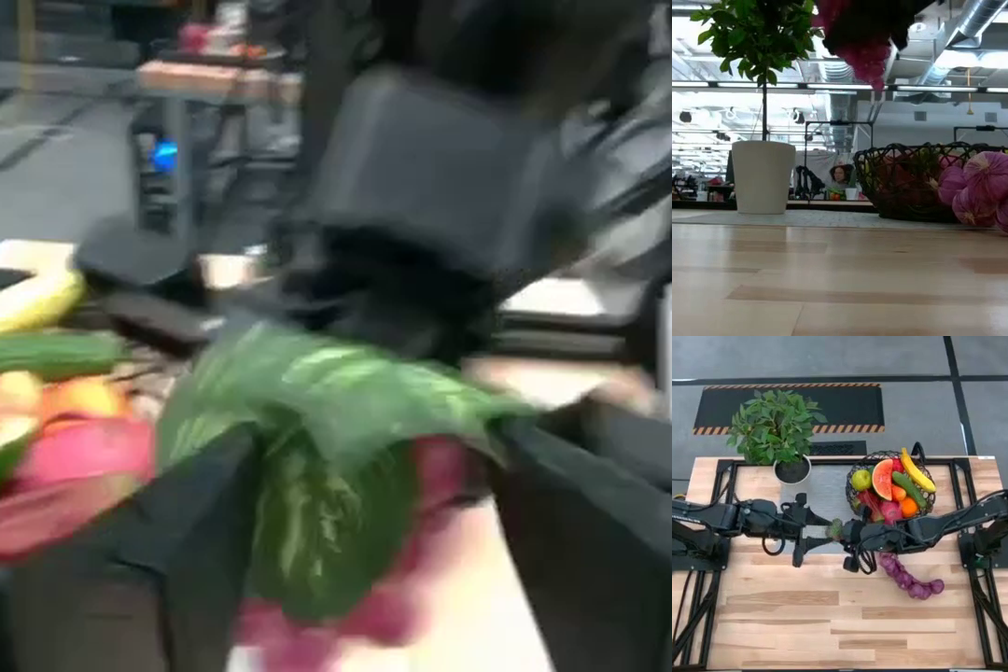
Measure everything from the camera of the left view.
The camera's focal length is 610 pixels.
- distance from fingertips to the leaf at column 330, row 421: 0.9 cm
